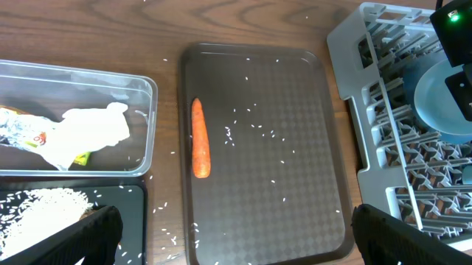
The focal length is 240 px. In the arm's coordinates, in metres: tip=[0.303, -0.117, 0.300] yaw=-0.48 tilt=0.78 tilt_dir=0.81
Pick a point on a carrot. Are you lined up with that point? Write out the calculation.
Carrot: at (200, 150)
Going straight down, the gripper lands at: (184, 206)
Gap right in the image ≈ 0.019 m
Gap up in the image ≈ 0.085 m
Image right, in the arm's axes = (cos(yaw), sin(yaw)) = (cos(-0.48), sin(-0.48)) = (0.887, -0.462)
Image up, in the arm's axes = (-sin(yaw), cos(yaw)) = (0.462, 0.887)
Move = gap right × image right + gap up × image up = 0.019 × (0.887, -0.462) + 0.085 × (0.462, 0.887) = (0.056, 0.067) m
Target = tip + move = (0.303, -0.117) + (0.056, 0.067) = (0.359, -0.050) m
Distance to move = √(0.056² + 0.067²) = 0.087 m
Lined up (within 0.02 m)? 0.087 ≥ 0.02, so no
